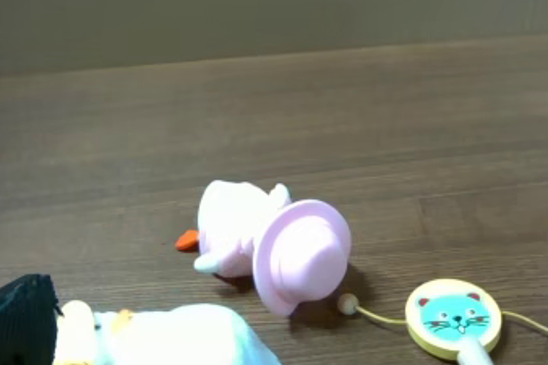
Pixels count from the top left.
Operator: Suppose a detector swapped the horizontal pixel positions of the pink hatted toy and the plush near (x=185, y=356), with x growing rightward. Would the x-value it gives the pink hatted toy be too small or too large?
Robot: too small
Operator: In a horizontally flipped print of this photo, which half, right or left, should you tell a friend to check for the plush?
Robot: right
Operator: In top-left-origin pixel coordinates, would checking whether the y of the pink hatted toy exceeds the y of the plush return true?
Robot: no
